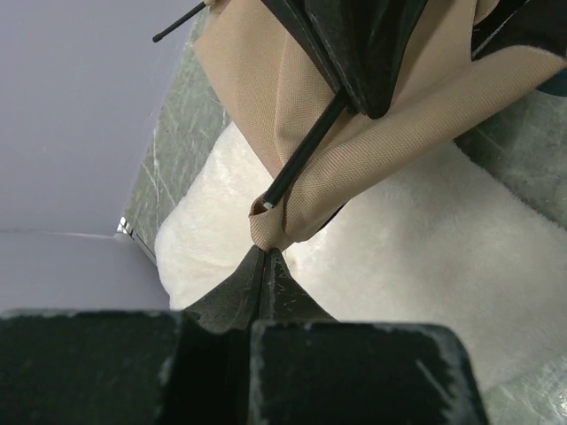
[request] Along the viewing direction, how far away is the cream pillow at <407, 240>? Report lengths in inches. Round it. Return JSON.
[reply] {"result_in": 9}
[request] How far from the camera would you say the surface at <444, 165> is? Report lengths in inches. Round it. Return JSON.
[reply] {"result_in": 9}
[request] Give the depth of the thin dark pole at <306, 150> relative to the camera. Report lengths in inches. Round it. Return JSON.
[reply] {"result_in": 5}
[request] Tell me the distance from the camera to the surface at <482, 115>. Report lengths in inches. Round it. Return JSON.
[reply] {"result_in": 5}
